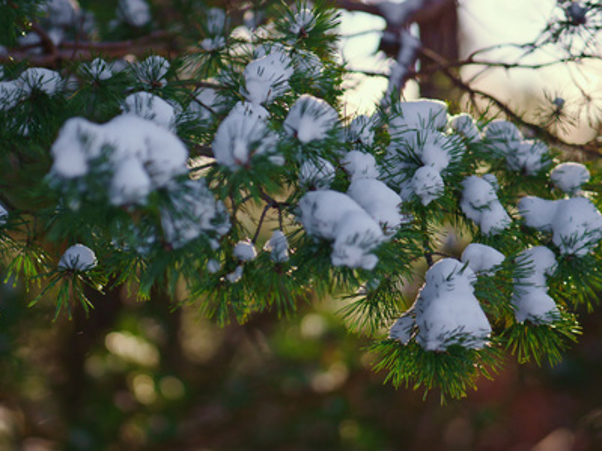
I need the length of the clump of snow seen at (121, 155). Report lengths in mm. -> approx. 130 mm
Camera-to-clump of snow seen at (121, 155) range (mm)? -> approx. 721 mm
